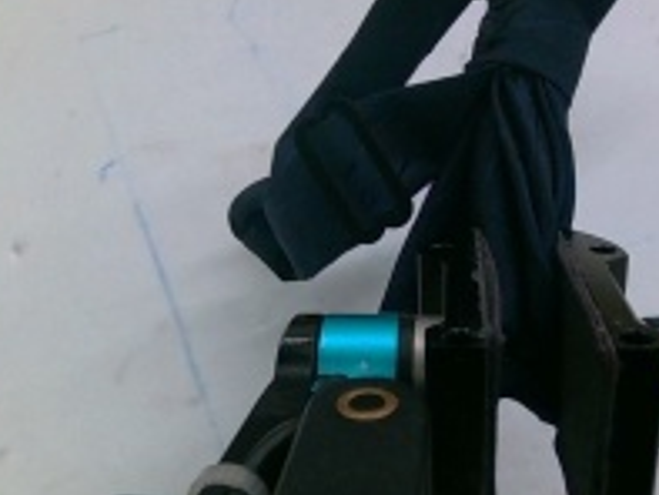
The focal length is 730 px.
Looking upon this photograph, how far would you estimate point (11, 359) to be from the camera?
184 millimetres

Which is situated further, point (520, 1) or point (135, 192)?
point (135, 192)

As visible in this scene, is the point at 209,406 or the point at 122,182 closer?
the point at 209,406

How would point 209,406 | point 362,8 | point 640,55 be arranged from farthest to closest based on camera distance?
point 362,8 > point 640,55 > point 209,406

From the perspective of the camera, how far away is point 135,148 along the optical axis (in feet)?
0.739

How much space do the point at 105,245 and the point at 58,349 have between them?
32 mm

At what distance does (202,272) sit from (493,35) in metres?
0.119

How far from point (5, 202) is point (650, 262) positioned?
6.99 inches

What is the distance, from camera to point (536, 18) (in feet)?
0.304

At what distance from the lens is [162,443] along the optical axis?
6.54 inches

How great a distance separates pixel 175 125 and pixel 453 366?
172 mm

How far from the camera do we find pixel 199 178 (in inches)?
8.47

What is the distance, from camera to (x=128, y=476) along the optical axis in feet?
0.532

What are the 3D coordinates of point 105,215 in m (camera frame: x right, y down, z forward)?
(-0.060, -0.009, 0.210)

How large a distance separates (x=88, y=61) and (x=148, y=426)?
13.7 centimetres

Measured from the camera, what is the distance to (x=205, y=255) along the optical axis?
19.8 centimetres

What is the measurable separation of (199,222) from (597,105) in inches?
5.00

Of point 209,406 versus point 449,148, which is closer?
point 449,148

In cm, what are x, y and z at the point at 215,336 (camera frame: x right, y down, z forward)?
(-2.7, 2.2, 18.2)

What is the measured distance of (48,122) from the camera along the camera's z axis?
0.236 meters

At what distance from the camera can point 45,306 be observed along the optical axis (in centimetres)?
19.2

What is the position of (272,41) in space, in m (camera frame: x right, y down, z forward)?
(-0.018, -0.070, 0.253)

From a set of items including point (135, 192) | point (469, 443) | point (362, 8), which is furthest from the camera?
point (362, 8)
